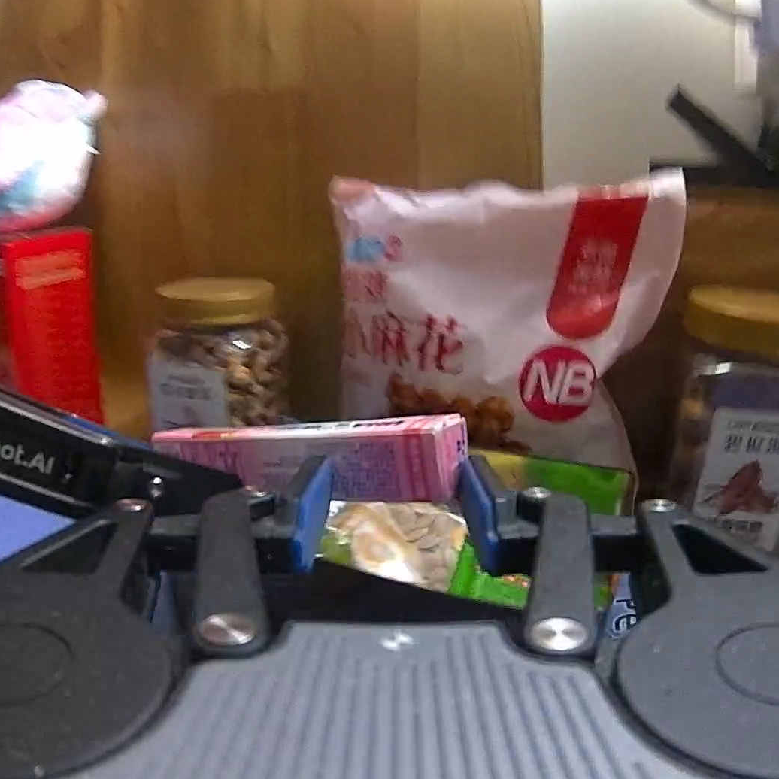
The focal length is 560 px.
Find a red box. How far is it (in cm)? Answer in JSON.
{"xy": [8, 310], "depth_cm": 37.9}
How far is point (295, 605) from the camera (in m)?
0.196
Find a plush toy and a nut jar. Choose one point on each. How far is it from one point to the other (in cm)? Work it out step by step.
Plush toy: pixel (16, 171), depth ≈ 36.9 cm
Nut jar: pixel (217, 353), depth ≈ 36.8 cm
Difference in the image plane ≈ 23.8 cm
Depth difference = 36.9 - 36.8 = 0.1 cm
Total distance = √(difference in the image plane² + depth difference²) = √(23.8² + 0.1²) = 23.8 cm
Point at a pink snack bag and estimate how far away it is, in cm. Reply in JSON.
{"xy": [492, 303], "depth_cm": 32.0}
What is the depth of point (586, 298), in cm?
30.3
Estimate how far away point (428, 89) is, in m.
0.370
